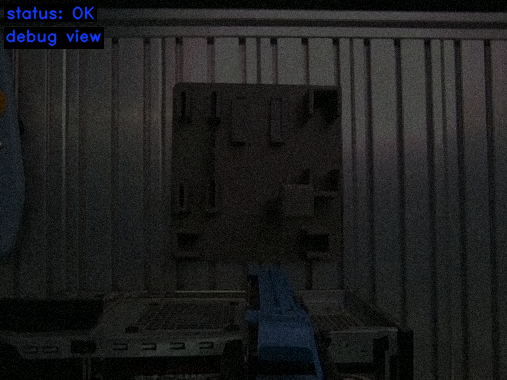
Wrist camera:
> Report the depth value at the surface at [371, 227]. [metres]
roughly 0.471 m
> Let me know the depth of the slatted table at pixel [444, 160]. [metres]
roughly 0.479 m
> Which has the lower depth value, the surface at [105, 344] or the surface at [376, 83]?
the surface at [105, 344]
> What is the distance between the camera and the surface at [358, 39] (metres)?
roughly 0.486 m
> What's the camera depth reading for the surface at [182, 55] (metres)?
roughly 0.475 m
